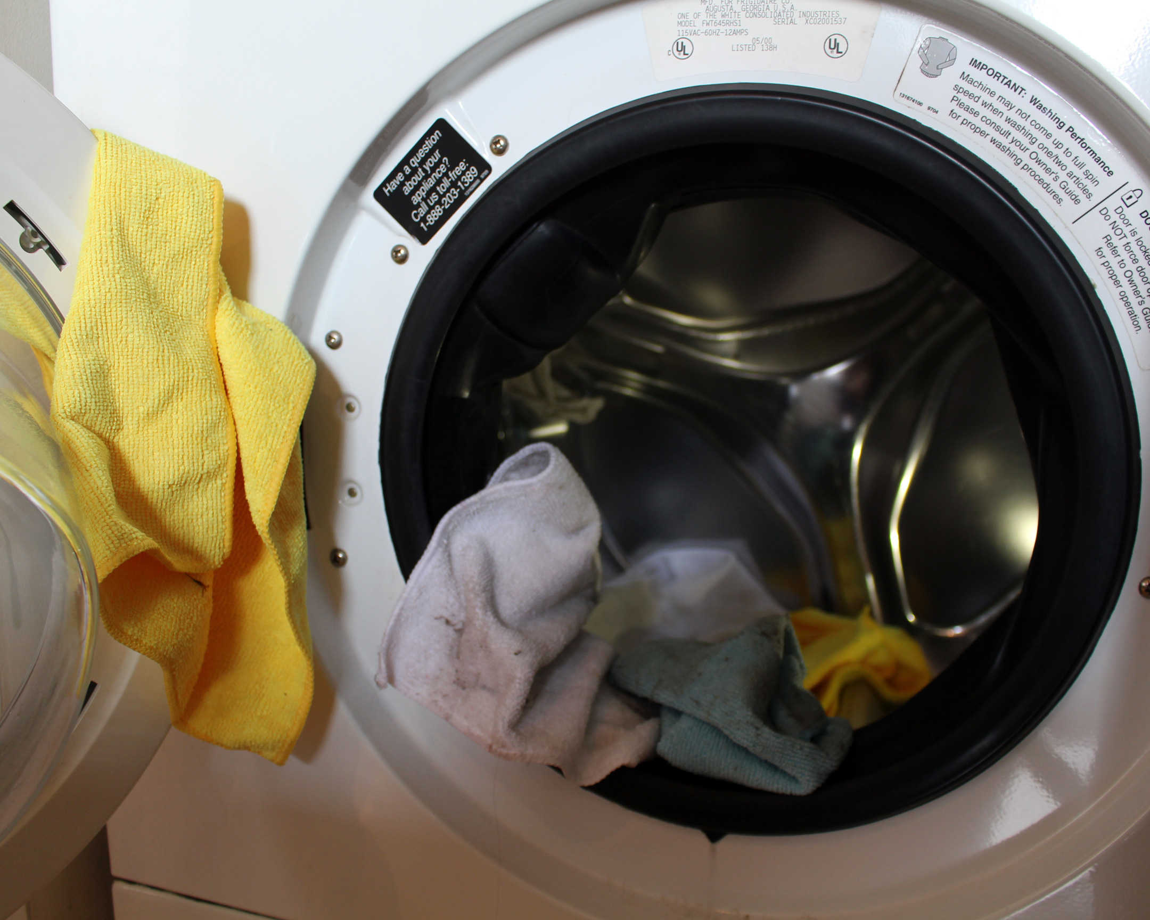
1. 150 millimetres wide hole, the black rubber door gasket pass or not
no
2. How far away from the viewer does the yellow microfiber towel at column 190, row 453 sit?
The depth is 428 millimetres.
